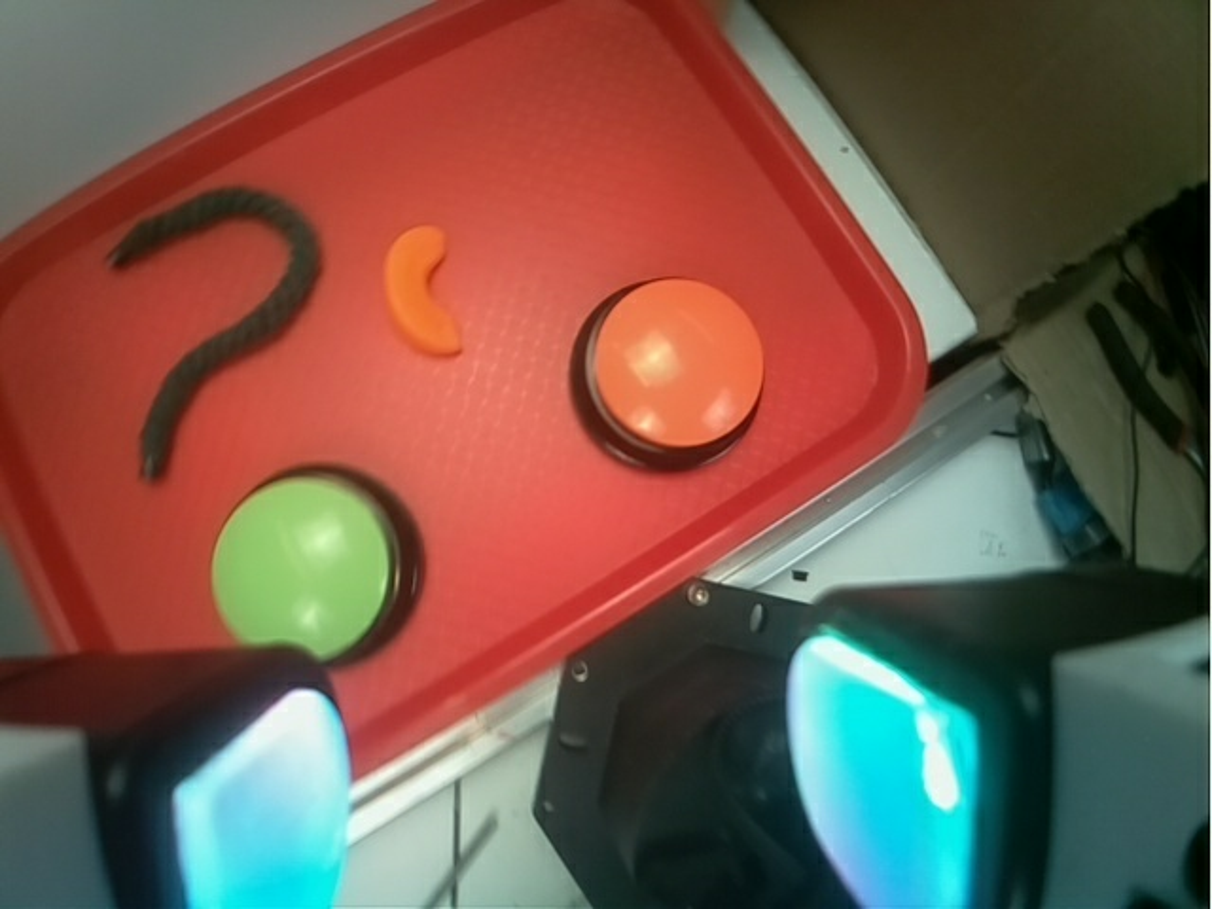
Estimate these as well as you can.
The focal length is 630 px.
The orange button seen at (675, 368) is approximately 69 millimeters in width.
Comparing how far the red tray seen at (591, 146) and the orange button seen at (675, 368) are from the camera, the nearer is the orange button.
